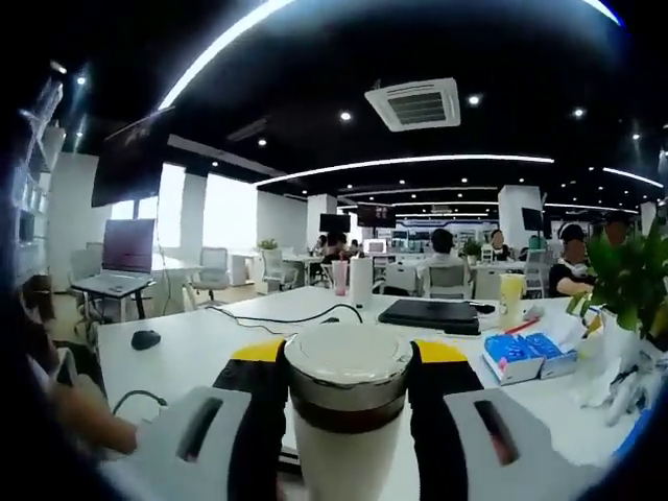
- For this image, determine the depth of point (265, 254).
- 346.5 cm
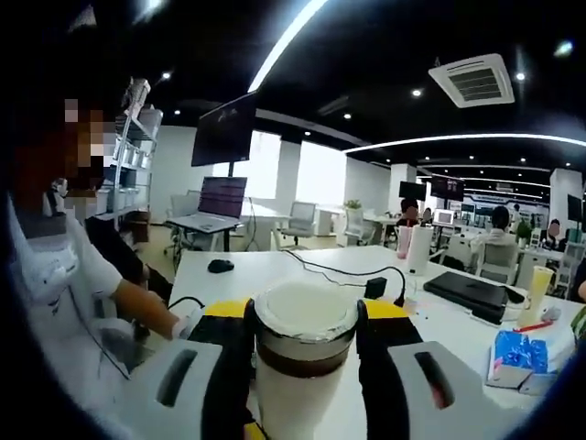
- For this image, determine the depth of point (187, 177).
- 393.2 cm
